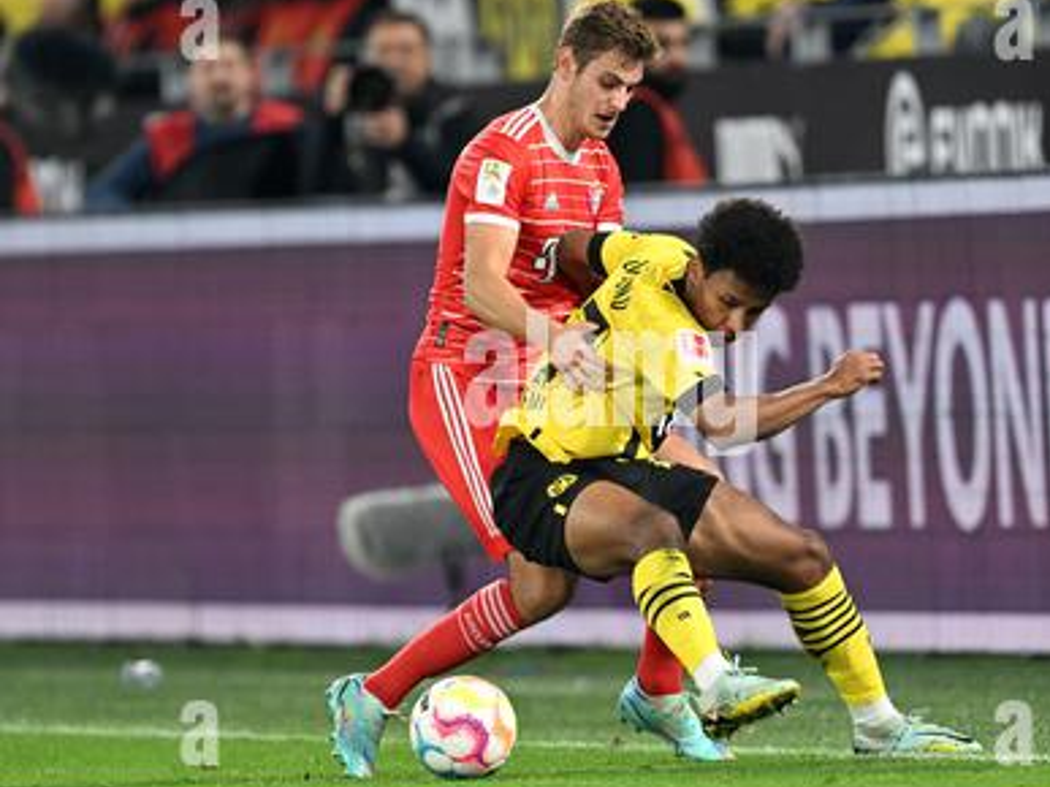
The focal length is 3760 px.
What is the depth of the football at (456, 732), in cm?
1065.6
